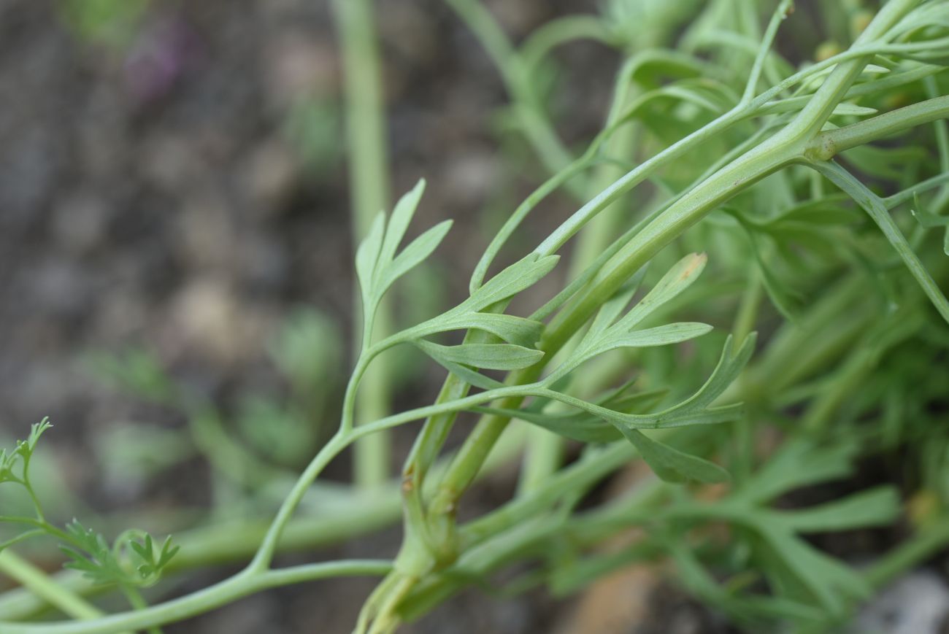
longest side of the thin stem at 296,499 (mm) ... 20
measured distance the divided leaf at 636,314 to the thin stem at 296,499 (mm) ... 47
